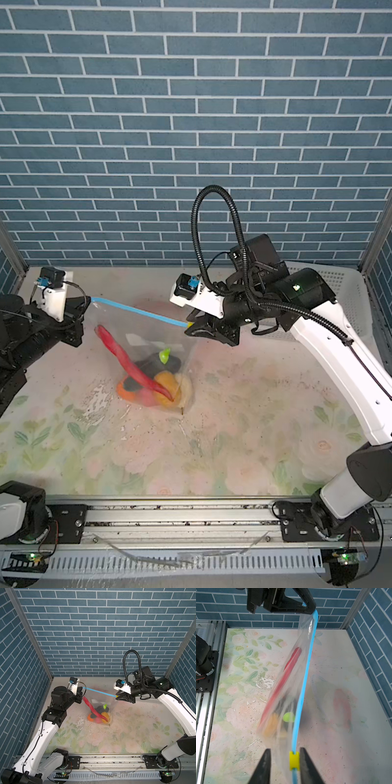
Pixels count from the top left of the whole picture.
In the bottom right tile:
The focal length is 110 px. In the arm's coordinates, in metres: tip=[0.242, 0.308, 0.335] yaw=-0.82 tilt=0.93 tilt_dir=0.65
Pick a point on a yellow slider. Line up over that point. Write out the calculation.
Yellow slider: at (294, 760)
Spot straight below the gripper: (281, 753)
Gap right in the image ≈ 0.006 m
Gap up in the image ≈ -0.003 m
Image right, in the arm's axes = (cos(yaw), sin(yaw)) = (cos(-0.82), sin(-0.82)) = (0.682, -0.731)
Image up, in the arm's axes = (-sin(yaw), cos(yaw)) = (0.731, 0.682)
Move = gap right * image right + gap up * image up = 0.006 * (0.682, -0.731) + (-0.003) * (0.731, 0.682) = (0.002, -0.006) m
Target = tip + move = (0.242, 0.308) + (0.002, -0.006) = (0.244, 0.302) m
Distance to move = sqrt(0.002^2 + (-0.006)^2) = 0.006 m
Already lined up (within 0.02 m)? 0.006 < 0.02, so yes
